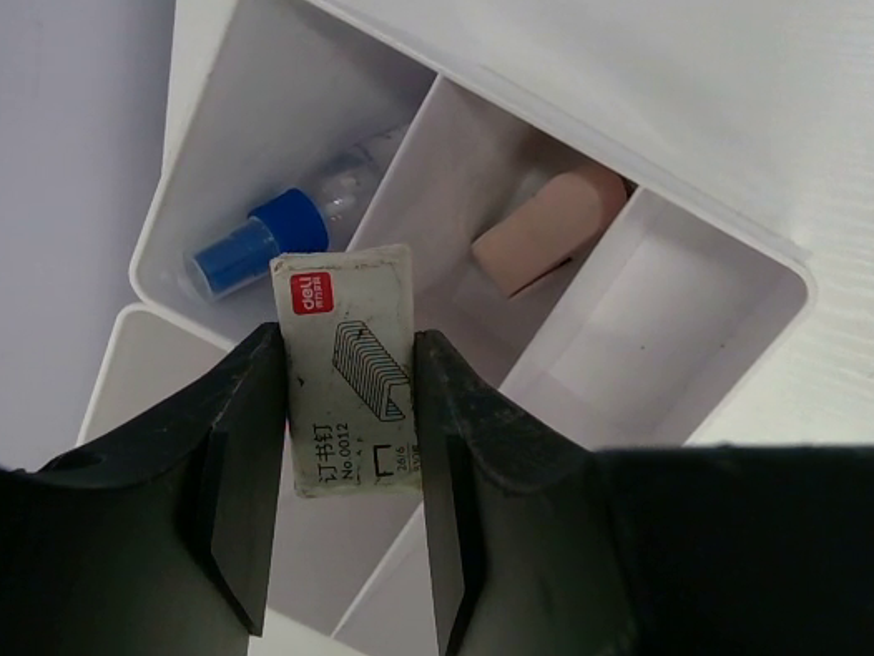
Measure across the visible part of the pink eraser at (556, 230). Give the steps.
Actual size ~ 2.4 cm
Edge pixels: (530, 197), (578, 256)
Apparent size = sqrt((578 - 530)**2 + (256 - 197)**2) = 76 px
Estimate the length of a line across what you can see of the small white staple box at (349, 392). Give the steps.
Actual size ~ 5.1 cm
Edge pixels: (340, 253), (356, 492)
Apparent size = sqrt((356 - 340)**2 + (492 - 253)**2) = 240 px
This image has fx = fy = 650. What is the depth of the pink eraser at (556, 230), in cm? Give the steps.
Distance from the camera = focal length * actual size / apparent size = 650 * 2.4 / 76 = 20.5 cm
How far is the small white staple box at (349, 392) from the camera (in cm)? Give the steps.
Distance from the camera = focal length * actual size / apparent size = 650 * 5.1 / 240 = 13.8 cm
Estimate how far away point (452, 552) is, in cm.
8.8
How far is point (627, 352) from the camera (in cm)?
24.4
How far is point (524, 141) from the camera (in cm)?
22.6
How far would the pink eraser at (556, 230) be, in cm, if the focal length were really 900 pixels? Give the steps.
Distance from the camera = focal length * actual size / apparent size = 900 * 2.4 / 76 = 28.4 cm
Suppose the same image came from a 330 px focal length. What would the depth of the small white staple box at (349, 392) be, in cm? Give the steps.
Distance from the camera = focal length * actual size / apparent size = 330 * 5.1 / 240 = 7.0 cm
